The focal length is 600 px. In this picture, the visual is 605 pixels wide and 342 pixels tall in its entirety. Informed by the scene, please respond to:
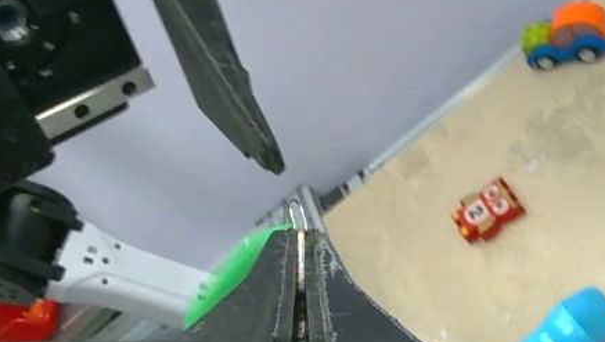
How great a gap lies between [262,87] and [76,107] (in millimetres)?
563

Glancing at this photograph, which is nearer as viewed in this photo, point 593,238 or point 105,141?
point 593,238

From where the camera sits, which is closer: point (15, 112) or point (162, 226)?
point (15, 112)

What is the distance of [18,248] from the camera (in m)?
0.490

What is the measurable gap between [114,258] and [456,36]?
0.520 meters

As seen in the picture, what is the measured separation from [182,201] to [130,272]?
352 mm

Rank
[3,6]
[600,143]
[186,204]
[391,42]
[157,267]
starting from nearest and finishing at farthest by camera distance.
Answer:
[3,6] < [157,267] < [600,143] < [391,42] < [186,204]

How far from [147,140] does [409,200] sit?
35.2 centimetres

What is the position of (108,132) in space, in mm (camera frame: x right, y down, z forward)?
(-253, -50, 786)

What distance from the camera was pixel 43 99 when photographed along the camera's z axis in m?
0.224

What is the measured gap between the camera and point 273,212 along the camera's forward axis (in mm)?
912

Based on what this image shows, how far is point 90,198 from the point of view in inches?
33.28

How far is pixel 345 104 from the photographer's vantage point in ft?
2.705

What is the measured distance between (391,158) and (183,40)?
26.04 inches

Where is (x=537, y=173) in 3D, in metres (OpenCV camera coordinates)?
(0.256, 0.003, 0.652)

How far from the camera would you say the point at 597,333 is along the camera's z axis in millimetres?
487

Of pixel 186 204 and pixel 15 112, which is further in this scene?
pixel 186 204

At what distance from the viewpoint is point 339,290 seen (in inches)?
4.06

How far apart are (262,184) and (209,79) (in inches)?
27.52

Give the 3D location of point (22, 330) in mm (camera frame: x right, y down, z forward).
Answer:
(-572, 326, 1227)

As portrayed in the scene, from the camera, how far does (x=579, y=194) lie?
605 mm

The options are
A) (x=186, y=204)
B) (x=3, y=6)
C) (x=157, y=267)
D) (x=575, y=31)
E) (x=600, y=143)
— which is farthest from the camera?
(x=186, y=204)

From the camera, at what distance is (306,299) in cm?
10.1
